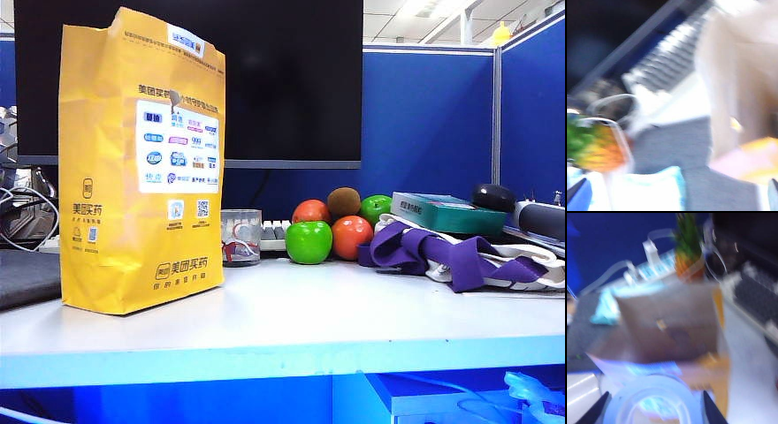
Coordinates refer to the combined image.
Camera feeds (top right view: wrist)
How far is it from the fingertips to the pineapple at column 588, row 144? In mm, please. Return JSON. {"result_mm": 430}
